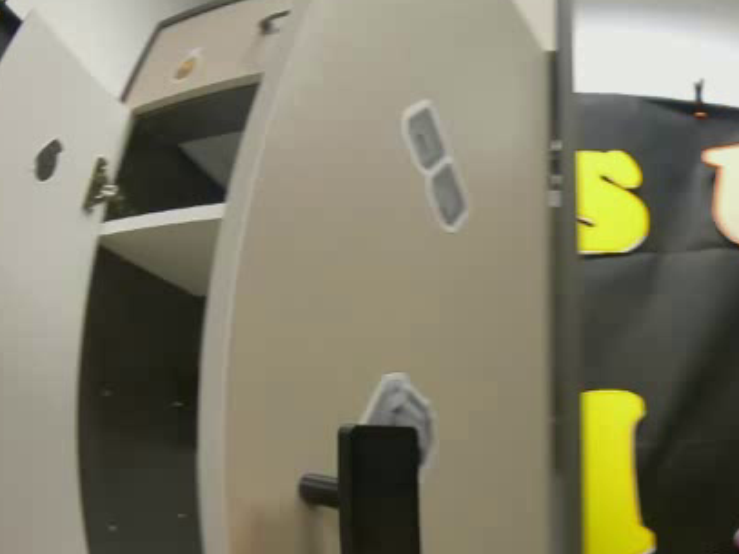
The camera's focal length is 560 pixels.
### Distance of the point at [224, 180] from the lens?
80.5 cm

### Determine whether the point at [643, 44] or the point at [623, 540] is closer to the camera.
The point at [623, 540]

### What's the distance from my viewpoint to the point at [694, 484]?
71.3 cm

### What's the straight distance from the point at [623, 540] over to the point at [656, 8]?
142.1 cm

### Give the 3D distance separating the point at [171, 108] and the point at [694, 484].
99.3 cm

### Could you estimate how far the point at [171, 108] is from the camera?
58.7 cm

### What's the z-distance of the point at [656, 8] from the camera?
113.1 cm

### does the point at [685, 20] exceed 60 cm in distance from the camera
Yes

